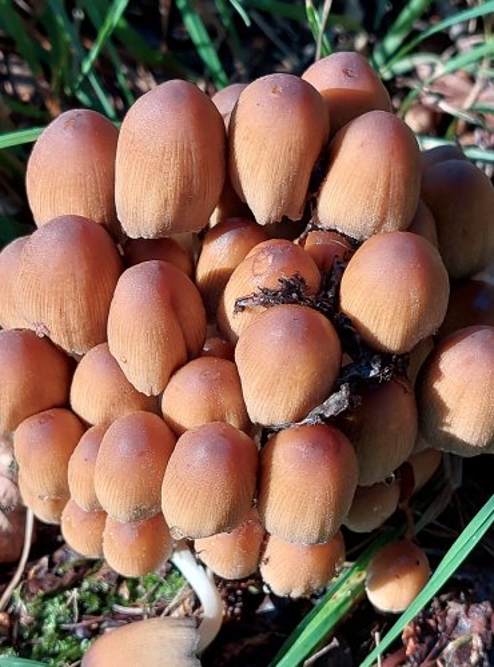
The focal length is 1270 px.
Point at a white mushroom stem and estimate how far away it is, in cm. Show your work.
Position in the image: (202, 592)
Edge pixels: (183, 540), (214, 638)
Span in pixels = √((214 − 183)² + (638 − 540)²) = 103 px
Physical span ≈ 2.0 cm
Depth = focal length × physical span ÷ span in pixels = 1270 × 2.0 ÷ 103 = 24.7 cm
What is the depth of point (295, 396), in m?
0.202
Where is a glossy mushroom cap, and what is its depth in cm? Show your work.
Position in the image: (170, 162)
Edge pixels: (154, 238), (184, 82)
Span in pixels = √((184 − 154)² + (238 − 82)²) = 159 px
Physical span ≈ 2.7 cm
Depth = focal length × physical span ÷ span in pixels = 1270 × 2.7 ÷ 159 = 21.6 cm
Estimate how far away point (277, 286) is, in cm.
20.9
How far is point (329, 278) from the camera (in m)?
0.215
